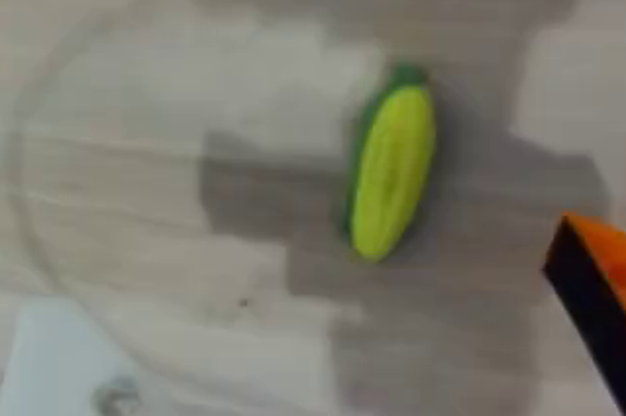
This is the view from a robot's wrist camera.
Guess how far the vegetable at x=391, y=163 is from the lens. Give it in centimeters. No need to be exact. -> 32 cm from the camera.
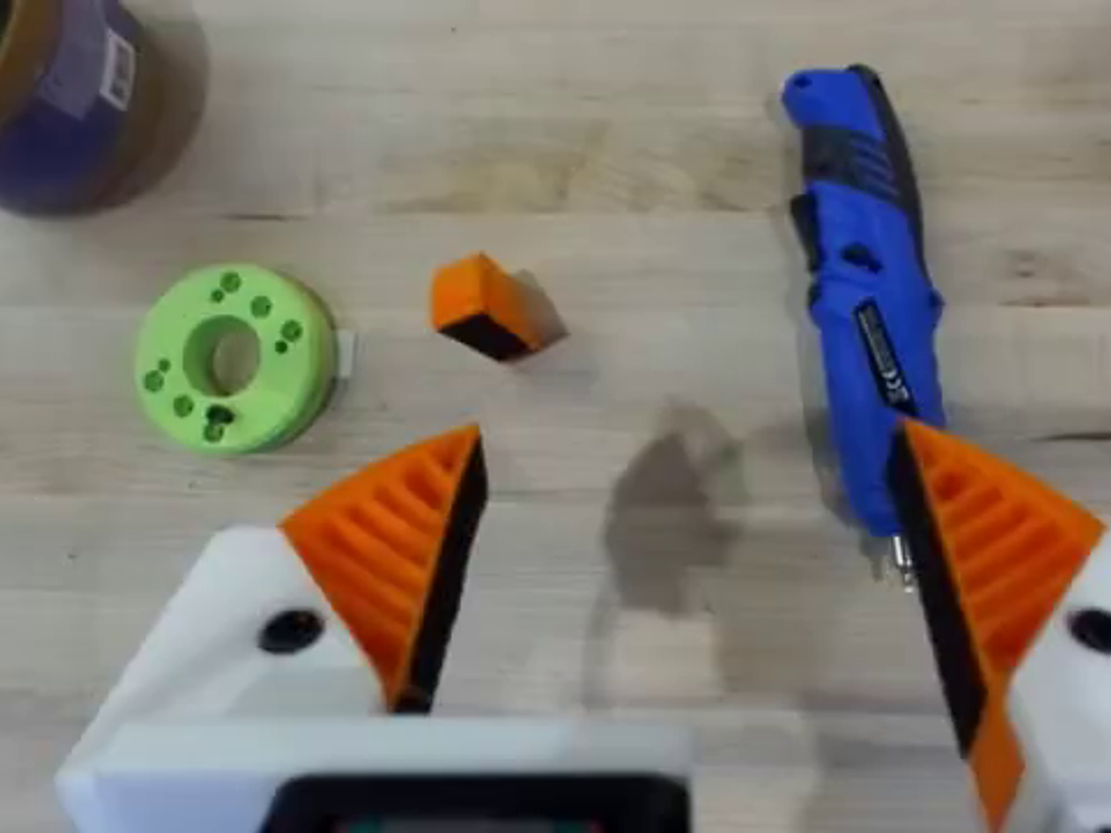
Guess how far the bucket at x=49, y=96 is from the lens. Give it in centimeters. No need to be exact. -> 35 cm from the camera.
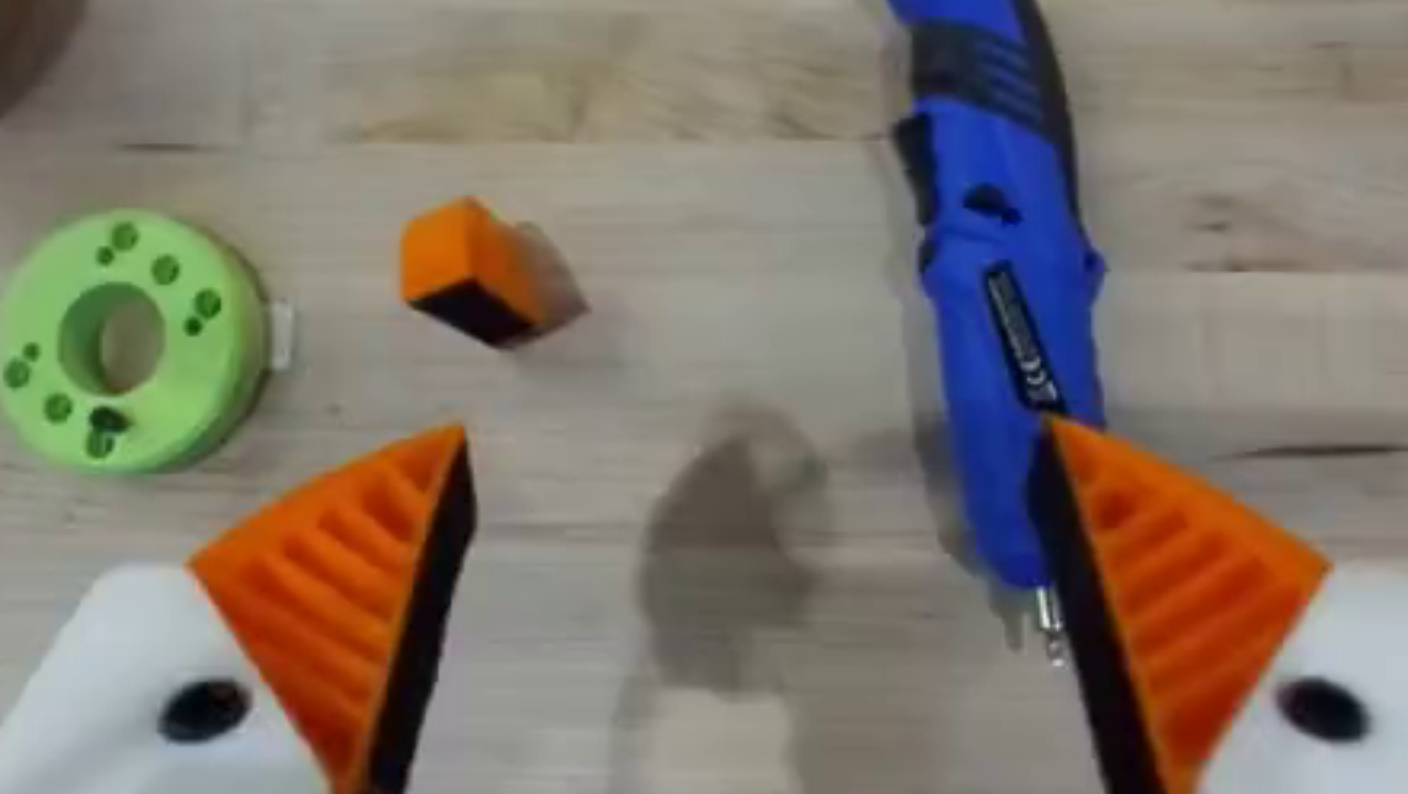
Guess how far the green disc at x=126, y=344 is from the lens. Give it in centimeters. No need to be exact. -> 41 cm from the camera.
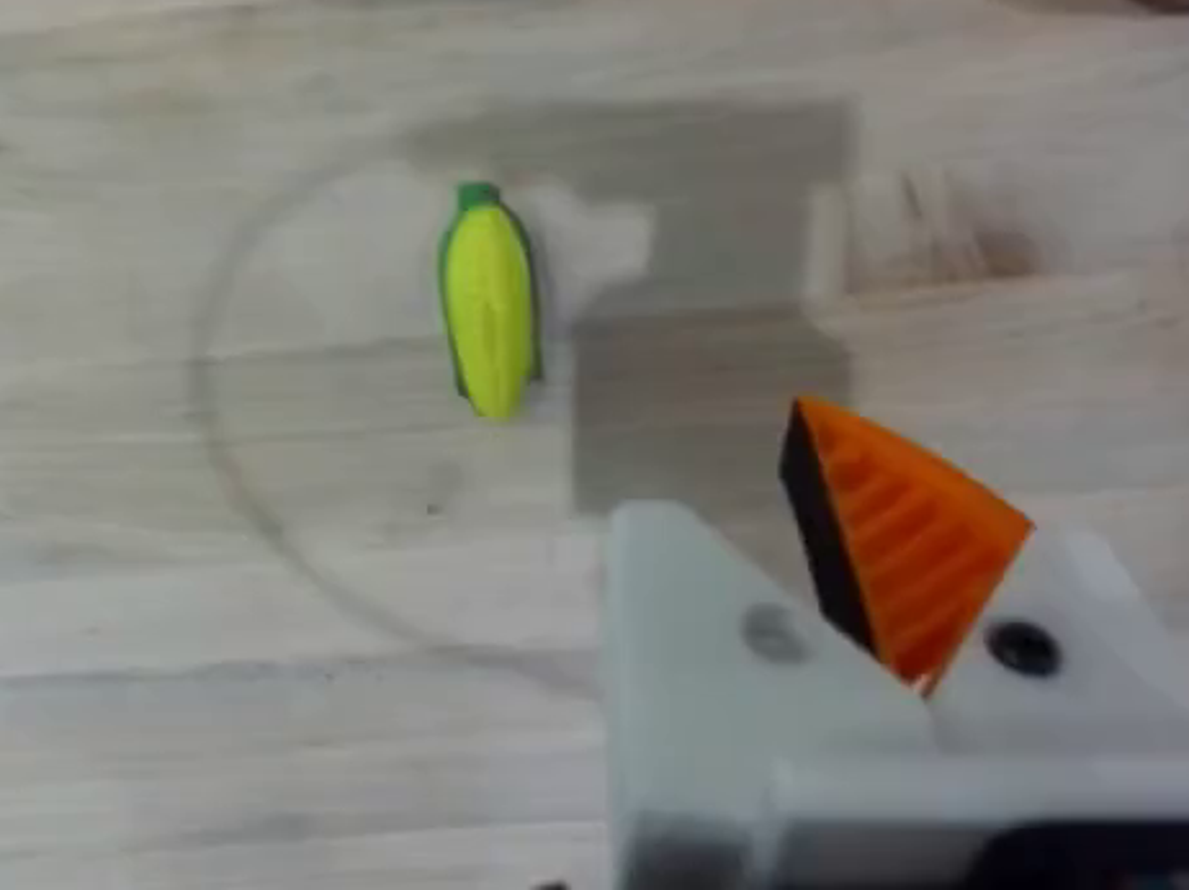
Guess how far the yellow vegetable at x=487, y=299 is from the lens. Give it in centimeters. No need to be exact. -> 35 cm from the camera.
